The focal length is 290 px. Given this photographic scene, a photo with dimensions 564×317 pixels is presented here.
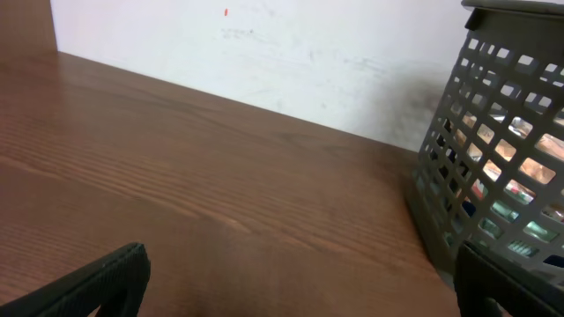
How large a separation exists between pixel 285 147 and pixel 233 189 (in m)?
0.159

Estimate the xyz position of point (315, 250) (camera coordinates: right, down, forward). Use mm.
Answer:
(36, 103, 323)

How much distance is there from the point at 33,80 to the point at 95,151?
250mm

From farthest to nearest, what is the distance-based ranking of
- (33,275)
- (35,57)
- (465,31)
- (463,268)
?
(35,57) → (465,31) → (33,275) → (463,268)

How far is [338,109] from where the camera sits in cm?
60.5

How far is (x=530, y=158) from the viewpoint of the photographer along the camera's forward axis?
242mm

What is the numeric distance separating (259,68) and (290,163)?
0.235 metres

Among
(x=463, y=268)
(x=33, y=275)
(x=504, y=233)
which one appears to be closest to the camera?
(x=463, y=268)

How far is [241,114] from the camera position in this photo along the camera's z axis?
1.862ft

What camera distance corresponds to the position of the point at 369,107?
0.595 meters

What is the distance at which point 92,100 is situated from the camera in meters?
0.475

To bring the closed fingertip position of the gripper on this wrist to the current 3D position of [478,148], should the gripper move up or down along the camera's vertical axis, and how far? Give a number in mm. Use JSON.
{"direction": "up", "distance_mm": 45}

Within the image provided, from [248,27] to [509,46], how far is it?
1.387 feet

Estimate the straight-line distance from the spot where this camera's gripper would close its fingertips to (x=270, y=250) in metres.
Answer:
0.222

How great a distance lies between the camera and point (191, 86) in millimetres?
622

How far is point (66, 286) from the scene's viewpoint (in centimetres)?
6.0

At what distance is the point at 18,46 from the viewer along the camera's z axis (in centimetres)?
53.1

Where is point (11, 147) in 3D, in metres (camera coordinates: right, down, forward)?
(-0.326, -0.014, 0.339)

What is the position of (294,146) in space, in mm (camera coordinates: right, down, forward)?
(19, -22, 513)

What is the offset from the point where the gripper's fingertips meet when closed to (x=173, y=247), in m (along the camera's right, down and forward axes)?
(-0.108, 0.054, 0.184)

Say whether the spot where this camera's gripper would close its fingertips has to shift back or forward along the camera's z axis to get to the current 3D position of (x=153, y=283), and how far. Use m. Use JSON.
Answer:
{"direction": "forward", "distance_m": 0.150}

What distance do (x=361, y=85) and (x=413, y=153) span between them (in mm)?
191

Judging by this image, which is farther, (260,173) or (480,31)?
(260,173)

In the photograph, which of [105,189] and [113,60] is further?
[113,60]

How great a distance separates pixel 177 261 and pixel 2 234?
0.494ft

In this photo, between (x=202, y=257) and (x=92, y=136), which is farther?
(x=92, y=136)

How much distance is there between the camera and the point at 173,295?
0.791 feet
